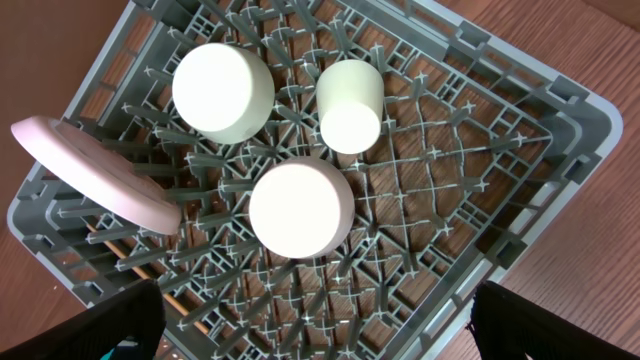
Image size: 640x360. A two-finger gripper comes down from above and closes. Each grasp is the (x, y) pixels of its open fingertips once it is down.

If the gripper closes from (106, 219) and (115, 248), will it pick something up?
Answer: Yes

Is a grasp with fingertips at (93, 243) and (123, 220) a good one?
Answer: Yes

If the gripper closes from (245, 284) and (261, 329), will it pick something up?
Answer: Yes

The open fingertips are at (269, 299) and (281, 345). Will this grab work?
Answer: No

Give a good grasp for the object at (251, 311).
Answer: [[250, 292], [262, 318]]

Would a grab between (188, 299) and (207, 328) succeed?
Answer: Yes

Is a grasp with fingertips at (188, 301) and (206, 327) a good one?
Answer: Yes

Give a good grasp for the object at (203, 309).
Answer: [[196, 297], [207, 326]]

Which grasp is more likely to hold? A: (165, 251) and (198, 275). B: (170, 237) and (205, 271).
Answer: B

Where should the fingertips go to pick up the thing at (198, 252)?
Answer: [[171, 242], [204, 266]]

